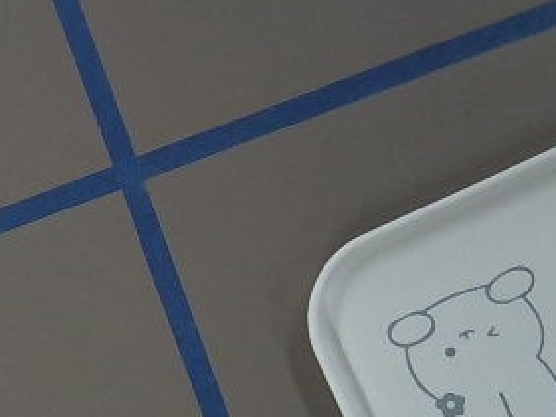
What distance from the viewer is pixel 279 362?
1.187 feet

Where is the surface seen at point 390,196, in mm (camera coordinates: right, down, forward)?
(43, -4, 371)

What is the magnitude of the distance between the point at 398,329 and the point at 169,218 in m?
0.100

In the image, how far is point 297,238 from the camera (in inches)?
14.47

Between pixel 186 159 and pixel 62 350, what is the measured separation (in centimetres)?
9.1

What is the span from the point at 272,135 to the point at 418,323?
0.093m

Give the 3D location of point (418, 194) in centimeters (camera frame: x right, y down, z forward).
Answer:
(5.4, -0.5, 37.2)

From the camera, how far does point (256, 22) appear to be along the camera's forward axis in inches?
14.80

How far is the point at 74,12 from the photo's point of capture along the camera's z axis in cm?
37.2

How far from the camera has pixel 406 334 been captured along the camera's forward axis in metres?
0.365

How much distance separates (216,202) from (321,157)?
45mm

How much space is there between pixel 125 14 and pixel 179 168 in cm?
6.5

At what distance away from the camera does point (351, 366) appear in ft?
1.187

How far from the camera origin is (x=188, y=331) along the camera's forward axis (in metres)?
0.362

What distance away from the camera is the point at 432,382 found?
363 mm

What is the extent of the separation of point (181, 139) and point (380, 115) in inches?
3.10

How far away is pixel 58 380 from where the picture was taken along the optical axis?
0.356 meters

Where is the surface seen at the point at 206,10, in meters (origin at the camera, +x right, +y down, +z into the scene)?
(-0.029, -0.078, 0.375)
